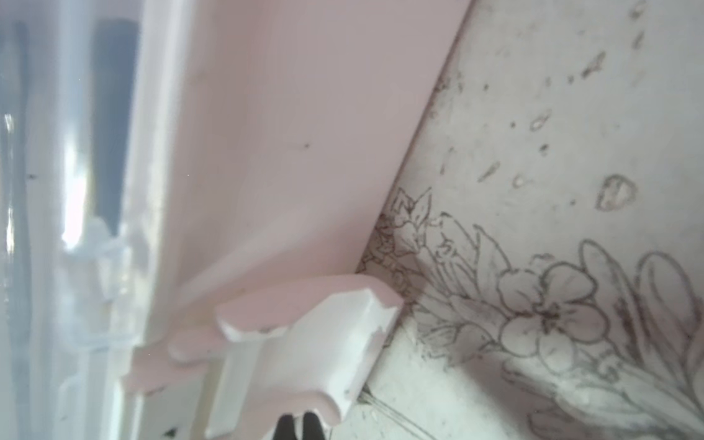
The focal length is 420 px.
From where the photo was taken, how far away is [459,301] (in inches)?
4.26

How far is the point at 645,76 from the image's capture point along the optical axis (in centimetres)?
7.9

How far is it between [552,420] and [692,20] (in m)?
0.07

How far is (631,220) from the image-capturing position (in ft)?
0.27

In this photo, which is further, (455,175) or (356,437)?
(356,437)

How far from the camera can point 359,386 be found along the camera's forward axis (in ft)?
0.40

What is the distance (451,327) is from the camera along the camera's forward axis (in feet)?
0.36

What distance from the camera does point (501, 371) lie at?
0.337ft

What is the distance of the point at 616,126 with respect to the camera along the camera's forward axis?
8.2 cm

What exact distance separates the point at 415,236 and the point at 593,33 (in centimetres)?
5.6

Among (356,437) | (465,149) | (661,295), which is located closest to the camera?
(661,295)

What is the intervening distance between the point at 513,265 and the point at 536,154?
0.076 ft

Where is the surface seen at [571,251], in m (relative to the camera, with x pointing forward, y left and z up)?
(0.090, -0.043, -0.006)

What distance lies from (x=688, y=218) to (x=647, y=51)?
27mm

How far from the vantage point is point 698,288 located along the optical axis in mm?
78

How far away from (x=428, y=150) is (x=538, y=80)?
2.8 cm

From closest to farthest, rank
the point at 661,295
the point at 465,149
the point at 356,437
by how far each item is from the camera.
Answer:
the point at 661,295 < the point at 465,149 < the point at 356,437

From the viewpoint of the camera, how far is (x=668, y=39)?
0.08 meters

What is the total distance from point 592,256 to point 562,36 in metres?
0.04

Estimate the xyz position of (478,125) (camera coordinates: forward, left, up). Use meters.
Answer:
(0.099, -0.028, 0.020)

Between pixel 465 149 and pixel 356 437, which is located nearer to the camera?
pixel 465 149

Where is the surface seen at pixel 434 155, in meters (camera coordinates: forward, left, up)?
(0.108, -0.020, 0.015)

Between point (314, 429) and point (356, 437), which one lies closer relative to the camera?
point (314, 429)
